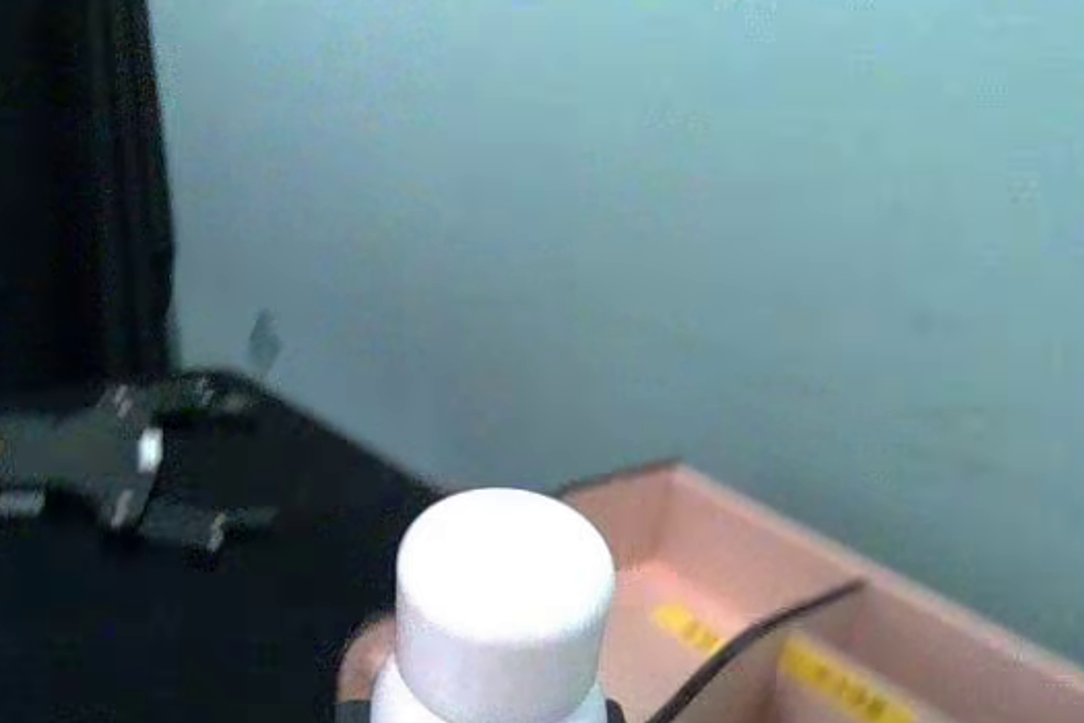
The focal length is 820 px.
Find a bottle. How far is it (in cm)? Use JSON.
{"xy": [490, 709], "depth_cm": 12.1}
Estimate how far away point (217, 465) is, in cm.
68.7
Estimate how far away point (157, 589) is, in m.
0.514
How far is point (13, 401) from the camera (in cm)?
80.9
